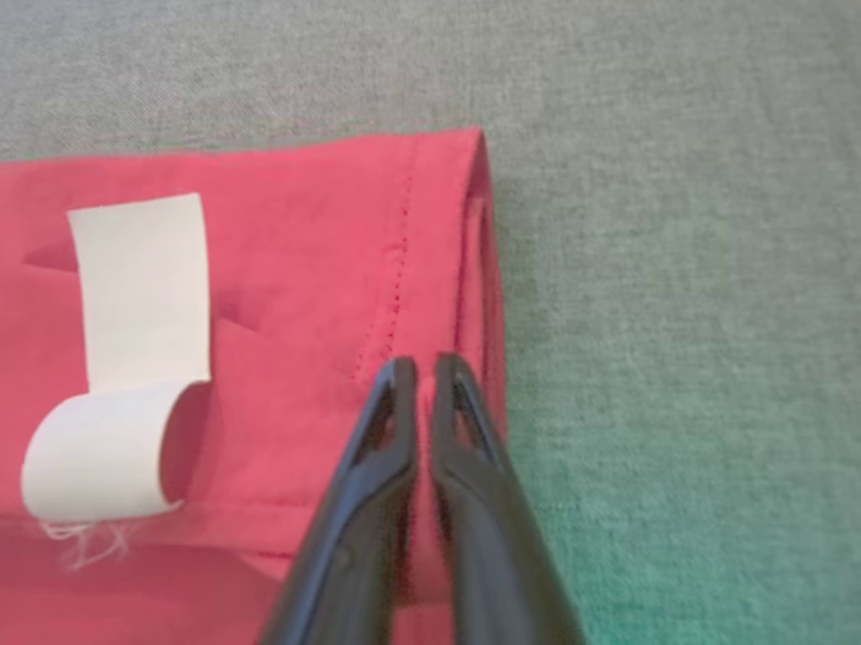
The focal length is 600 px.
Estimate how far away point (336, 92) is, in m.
0.159
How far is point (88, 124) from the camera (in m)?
0.171
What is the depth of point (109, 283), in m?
0.117
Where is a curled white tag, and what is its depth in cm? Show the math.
Location: (135, 326)
Endpoints: (97, 521), (157, 198)
Apparent span = sqrt((157 - 97)**2 + (521 - 198)**2) = 329 px
Actual span ~ 6.0 cm
Depth = focal length * actual span / apparent span = 600 * 6.0 / 329 = 10.9 cm
